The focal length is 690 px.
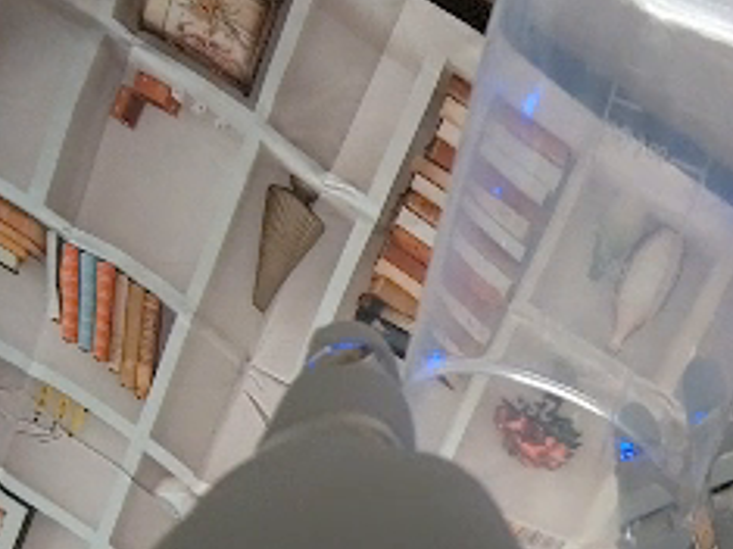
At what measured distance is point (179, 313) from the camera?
87.2 centimetres

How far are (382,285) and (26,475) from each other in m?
0.50

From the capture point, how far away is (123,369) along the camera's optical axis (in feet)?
2.97

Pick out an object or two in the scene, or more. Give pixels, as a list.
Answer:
- clear measuring cup (631,251)

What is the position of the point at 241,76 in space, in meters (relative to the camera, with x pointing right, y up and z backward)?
(-0.111, 0.178, -0.823)

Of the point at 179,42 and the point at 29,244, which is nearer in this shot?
the point at 179,42

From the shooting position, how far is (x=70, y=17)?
897 mm

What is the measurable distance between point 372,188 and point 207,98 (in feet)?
0.66

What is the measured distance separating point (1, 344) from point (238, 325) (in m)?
0.29

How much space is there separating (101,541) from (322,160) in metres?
0.51

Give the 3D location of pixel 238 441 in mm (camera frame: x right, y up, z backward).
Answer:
(-134, -175, -834)

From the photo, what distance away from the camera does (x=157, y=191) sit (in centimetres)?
87.5

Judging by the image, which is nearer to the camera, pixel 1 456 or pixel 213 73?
pixel 213 73

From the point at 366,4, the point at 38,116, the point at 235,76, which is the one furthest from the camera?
the point at 38,116

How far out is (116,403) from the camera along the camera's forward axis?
2.985ft

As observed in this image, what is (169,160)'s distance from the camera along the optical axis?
2.842 feet

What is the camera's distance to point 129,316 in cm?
90.2

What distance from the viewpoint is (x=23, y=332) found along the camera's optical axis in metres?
0.94
